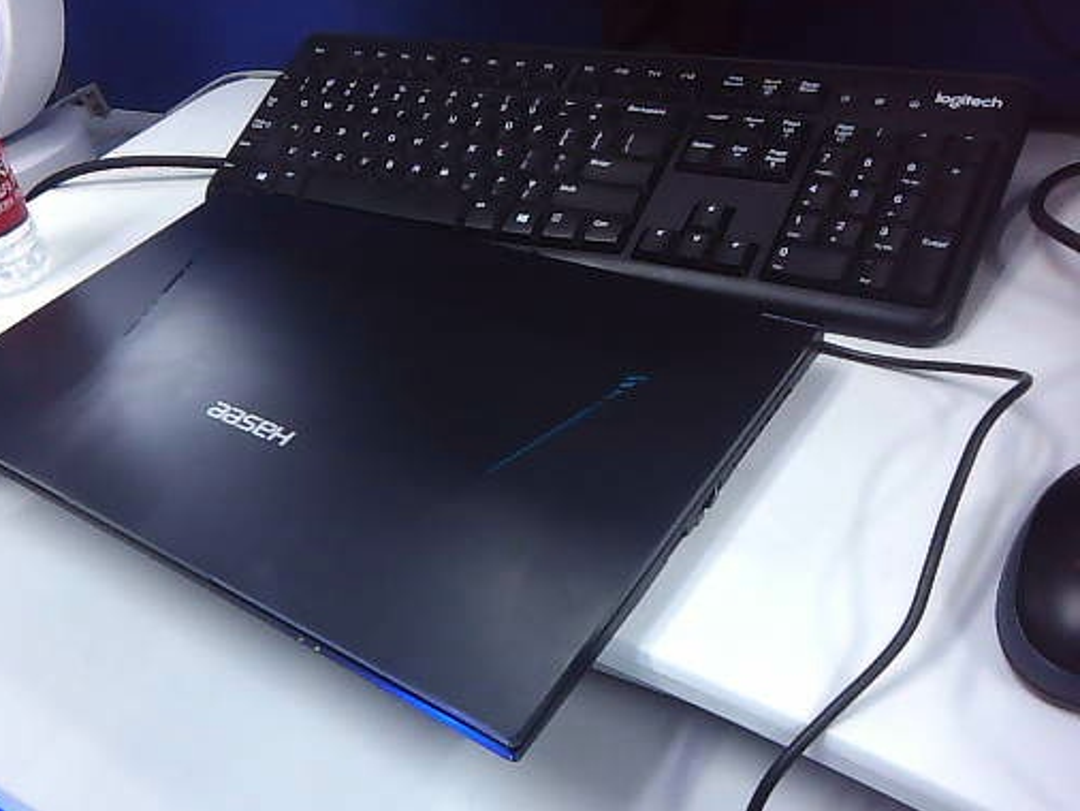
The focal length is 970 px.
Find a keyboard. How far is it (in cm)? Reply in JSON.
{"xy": [820, 193], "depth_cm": 46.3}
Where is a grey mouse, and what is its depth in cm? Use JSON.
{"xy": [1040, 587], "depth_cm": 29.4}
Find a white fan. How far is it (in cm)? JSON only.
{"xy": [9, 33], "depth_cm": 69.3}
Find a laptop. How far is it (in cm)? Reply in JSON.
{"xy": [432, 444], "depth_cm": 38.7}
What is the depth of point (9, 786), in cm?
39.4
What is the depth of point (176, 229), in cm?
56.2
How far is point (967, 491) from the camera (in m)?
0.36
